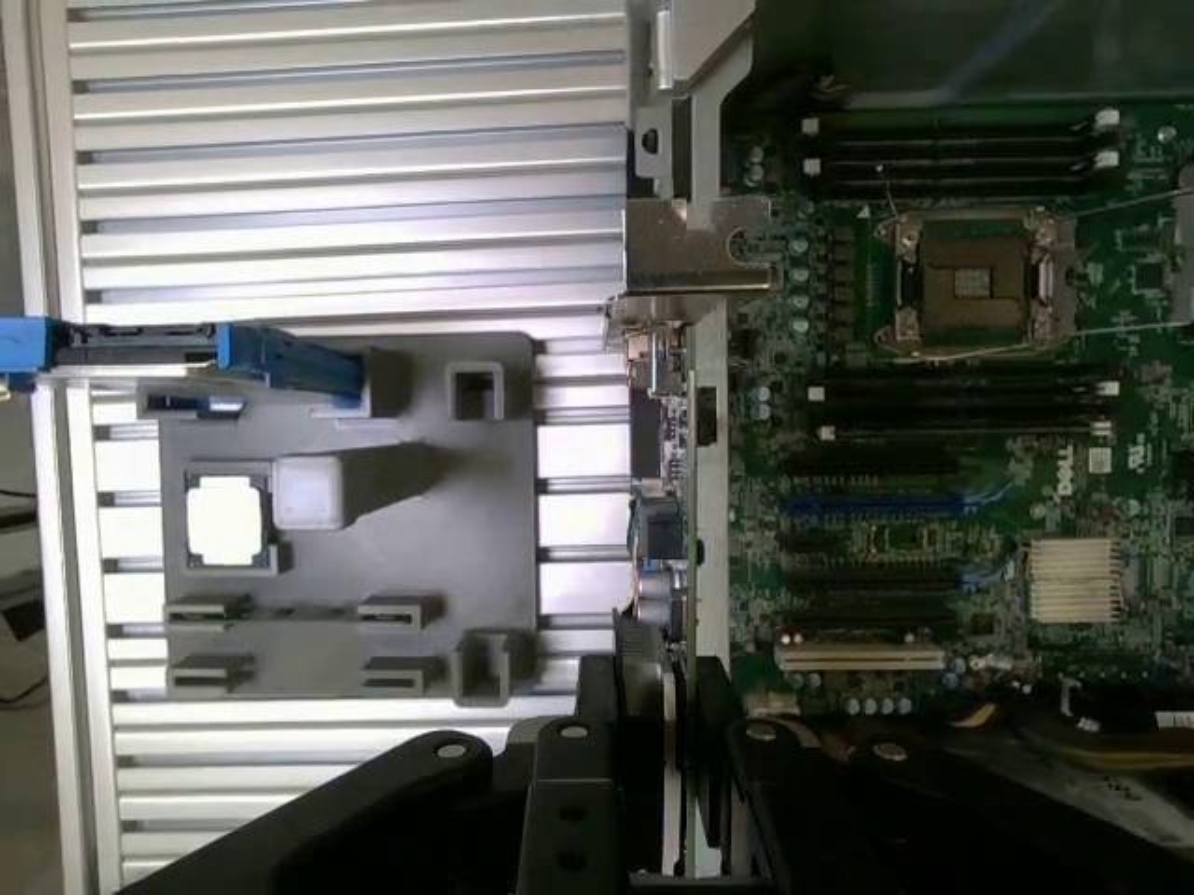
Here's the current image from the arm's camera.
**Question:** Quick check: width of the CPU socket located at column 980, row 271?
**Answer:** 8.6 centimetres

